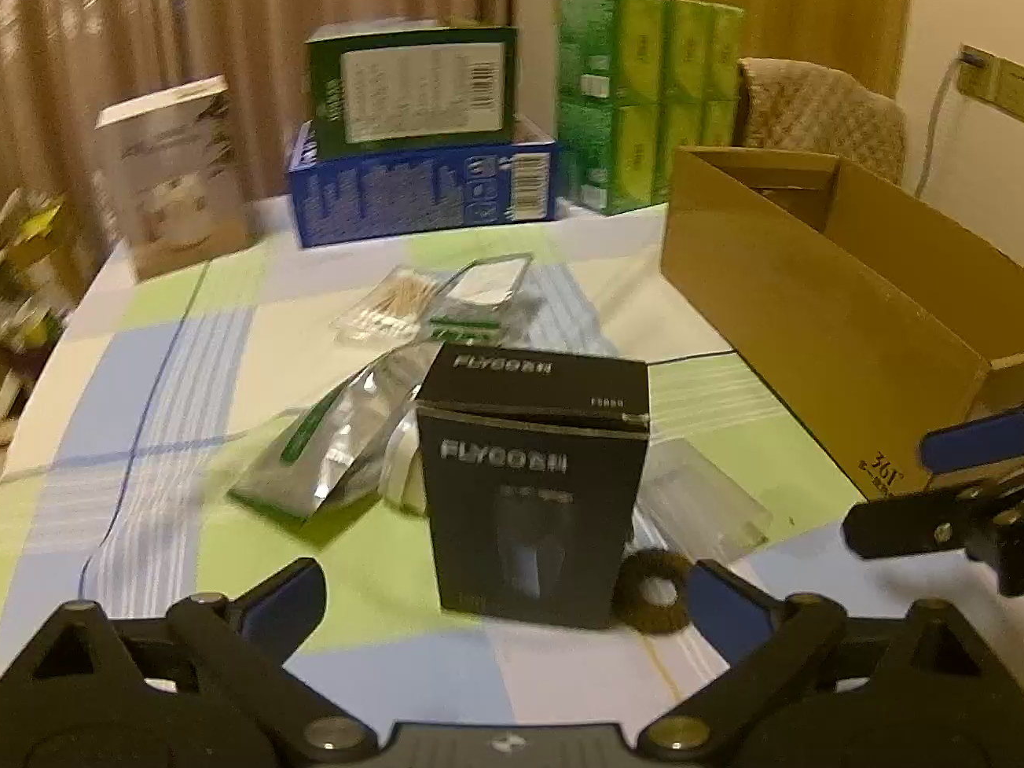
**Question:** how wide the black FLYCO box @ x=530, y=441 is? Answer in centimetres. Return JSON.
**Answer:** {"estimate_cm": 7.7}

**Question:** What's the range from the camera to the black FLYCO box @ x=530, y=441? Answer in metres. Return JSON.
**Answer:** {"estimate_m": 0.196}

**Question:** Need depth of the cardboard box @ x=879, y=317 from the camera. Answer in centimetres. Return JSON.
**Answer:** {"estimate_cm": 28.7}

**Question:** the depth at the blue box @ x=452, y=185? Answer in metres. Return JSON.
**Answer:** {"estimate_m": 0.568}

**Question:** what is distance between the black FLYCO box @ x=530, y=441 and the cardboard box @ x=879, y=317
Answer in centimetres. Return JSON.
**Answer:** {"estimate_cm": 23.6}

